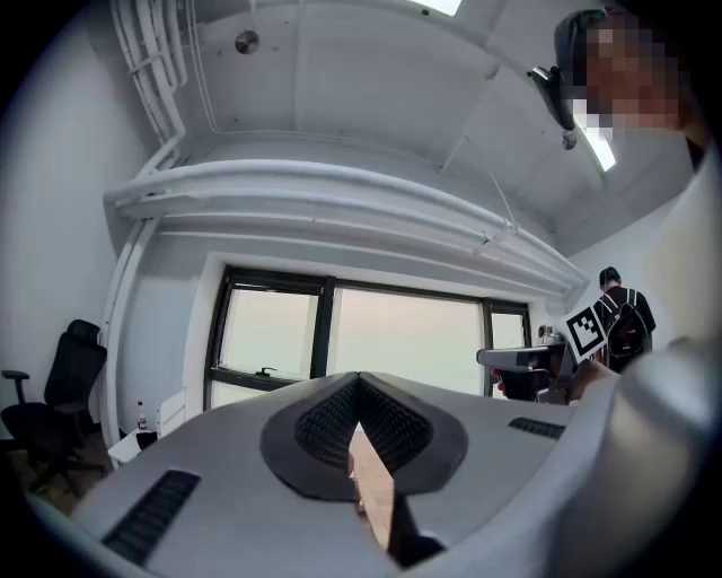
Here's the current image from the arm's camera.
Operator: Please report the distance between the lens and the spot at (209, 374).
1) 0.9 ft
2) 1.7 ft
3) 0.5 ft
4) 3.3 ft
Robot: 4) 3.3 ft
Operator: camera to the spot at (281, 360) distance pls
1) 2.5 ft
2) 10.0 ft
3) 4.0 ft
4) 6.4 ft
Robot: 3) 4.0 ft
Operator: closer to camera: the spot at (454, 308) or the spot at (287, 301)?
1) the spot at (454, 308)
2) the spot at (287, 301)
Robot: 2) the spot at (287, 301)
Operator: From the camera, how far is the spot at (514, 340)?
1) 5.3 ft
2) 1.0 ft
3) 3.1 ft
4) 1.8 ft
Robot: 1) 5.3 ft
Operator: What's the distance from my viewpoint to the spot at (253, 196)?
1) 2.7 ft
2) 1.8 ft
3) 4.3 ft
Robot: 1) 2.7 ft
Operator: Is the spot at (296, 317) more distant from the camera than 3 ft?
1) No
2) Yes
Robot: 2) Yes
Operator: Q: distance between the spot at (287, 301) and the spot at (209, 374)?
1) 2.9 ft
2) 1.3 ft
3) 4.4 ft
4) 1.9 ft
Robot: 1) 2.9 ft
